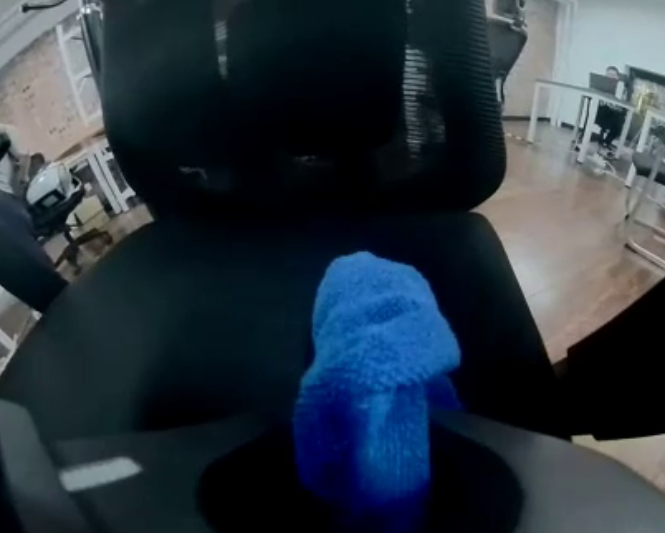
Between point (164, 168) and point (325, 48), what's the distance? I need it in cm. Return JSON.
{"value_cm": 24.3}

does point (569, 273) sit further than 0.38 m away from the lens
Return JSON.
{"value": true}

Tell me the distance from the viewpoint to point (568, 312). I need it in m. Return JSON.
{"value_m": 0.666}

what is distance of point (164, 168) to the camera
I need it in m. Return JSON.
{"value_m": 0.284}

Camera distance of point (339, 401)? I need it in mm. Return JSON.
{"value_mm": 64}

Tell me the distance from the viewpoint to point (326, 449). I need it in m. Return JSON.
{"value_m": 0.062}

